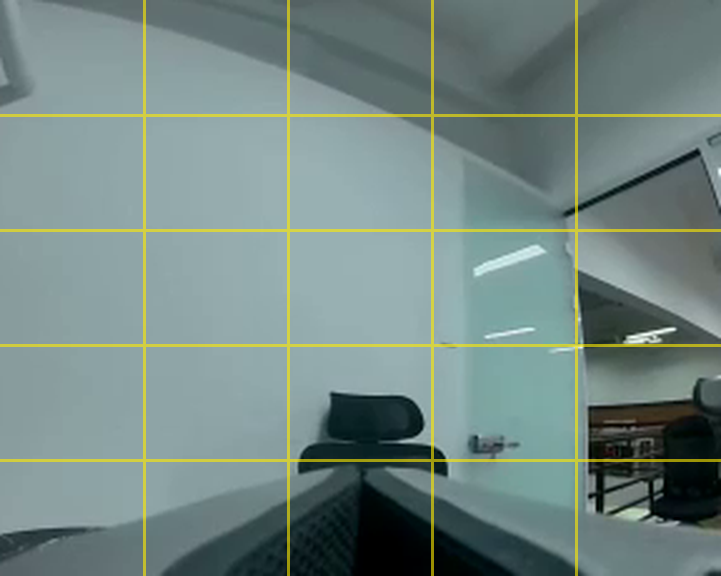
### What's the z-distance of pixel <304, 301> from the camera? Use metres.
Approximately 1.34 meters

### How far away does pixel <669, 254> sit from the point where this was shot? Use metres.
Approximately 3.26 meters

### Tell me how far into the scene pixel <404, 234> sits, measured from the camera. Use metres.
Approximately 1.64 meters

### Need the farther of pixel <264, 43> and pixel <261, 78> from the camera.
Pixel <264, 43>

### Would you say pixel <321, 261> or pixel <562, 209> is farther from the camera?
Pixel <562, 209>

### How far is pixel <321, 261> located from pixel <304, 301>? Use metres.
Approximately 0.17 meters

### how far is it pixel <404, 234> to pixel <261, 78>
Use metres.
Approximately 0.93 meters

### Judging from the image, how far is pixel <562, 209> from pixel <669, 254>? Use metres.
Approximately 2.17 meters

